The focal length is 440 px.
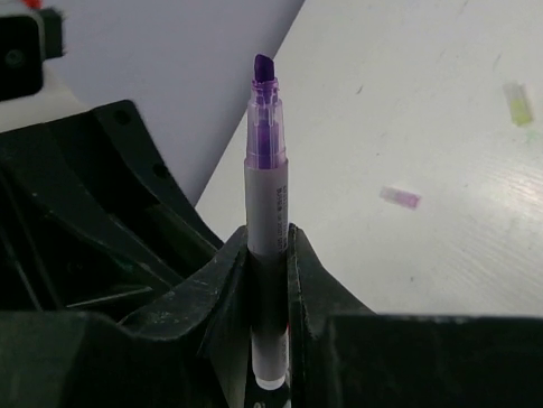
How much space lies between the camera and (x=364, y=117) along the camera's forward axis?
0.51 meters

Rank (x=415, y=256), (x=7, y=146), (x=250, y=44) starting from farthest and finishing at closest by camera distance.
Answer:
(x=250, y=44)
(x=415, y=256)
(x=7, y=146)

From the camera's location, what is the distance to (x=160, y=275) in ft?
0.54

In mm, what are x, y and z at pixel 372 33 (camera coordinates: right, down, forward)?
(128, -216, 542)

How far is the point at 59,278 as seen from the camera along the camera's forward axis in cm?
18.5

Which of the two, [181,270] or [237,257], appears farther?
[181,270]

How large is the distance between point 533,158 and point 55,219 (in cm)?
35.3

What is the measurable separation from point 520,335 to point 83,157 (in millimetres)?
190

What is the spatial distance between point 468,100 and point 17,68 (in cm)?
37.5

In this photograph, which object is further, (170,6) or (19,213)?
(170,6)

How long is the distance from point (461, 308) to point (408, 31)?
0.32 m

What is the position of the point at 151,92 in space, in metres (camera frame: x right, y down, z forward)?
(-0.180, -0.168, 0.661)

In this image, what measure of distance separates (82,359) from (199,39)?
683 mm

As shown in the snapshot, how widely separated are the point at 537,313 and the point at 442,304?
7.6cm

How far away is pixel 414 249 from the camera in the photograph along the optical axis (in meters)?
0.41

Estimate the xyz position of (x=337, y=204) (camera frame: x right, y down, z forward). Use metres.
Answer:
(0.076, 0.000, 0.505)

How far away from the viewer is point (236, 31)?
2.230 ft

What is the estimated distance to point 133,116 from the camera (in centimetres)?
20.7

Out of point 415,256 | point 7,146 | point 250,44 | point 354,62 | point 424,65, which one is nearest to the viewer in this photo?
point 7,146

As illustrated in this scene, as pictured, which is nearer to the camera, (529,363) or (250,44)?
(529,363)

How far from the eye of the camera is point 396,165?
0.46 meters

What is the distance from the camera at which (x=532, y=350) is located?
0.03m

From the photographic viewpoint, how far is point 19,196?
0.590 feet
